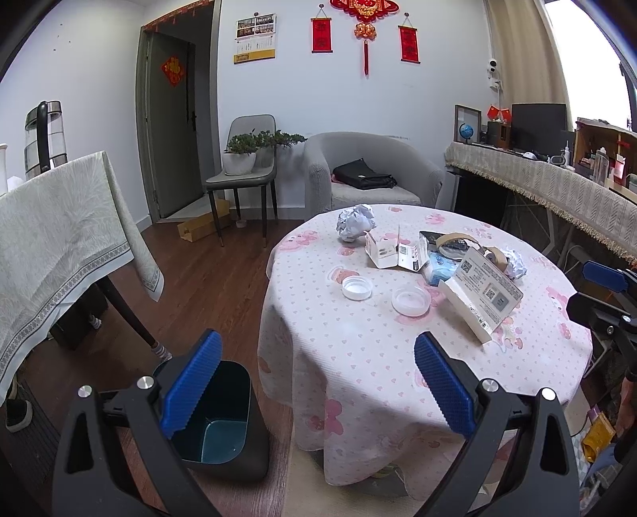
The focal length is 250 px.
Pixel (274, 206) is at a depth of 1.76 m.
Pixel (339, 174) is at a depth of 1.42 m.
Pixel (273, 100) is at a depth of 1.44 m.
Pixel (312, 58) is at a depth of 1.26 m.
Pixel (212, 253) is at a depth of 1.43 m.
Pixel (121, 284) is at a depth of 1.13 m.
